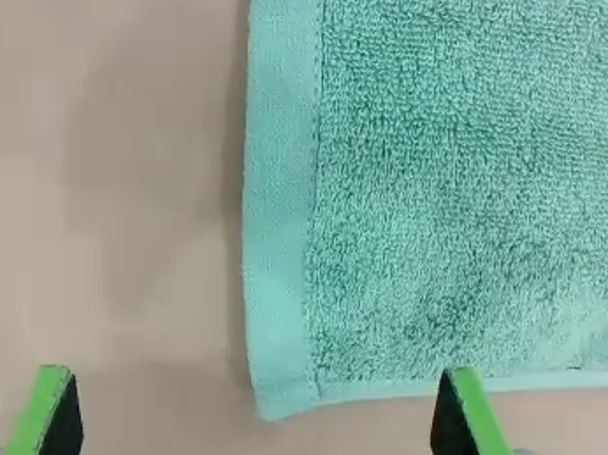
Question: If you measured from the camera, would point (417, 422) or point (338, 125) be closer?
Answer: point (338, 125)

Question: Camera-to-point (144, 46) range?
Answer: about 14.3 centimeters

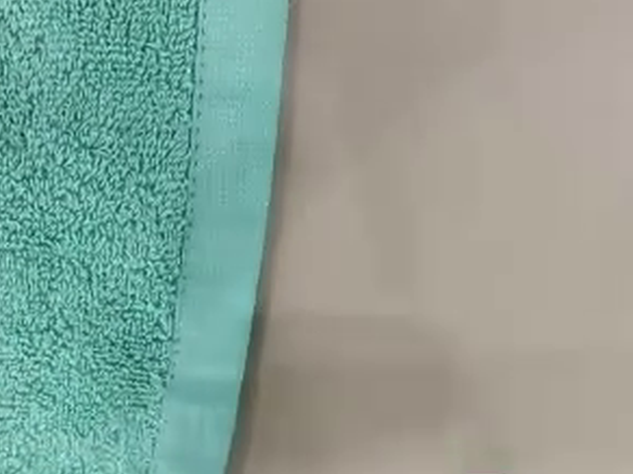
Question: Camera-to-point (631, 29) range?
Answer: about 15.5 centimeters

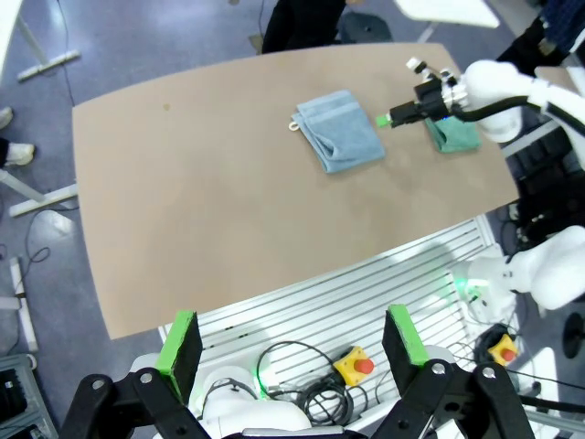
Question: Camera-to-point (357, 132) range?
Answer: about 82.3 centimeters

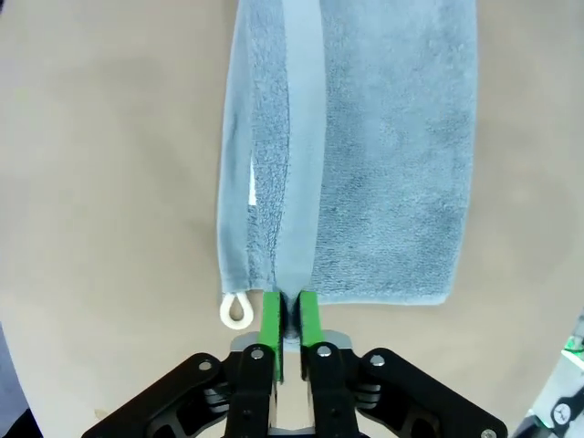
Question: Camera-to-point (266, 211) range?
Answer: about 17.7 centimeters

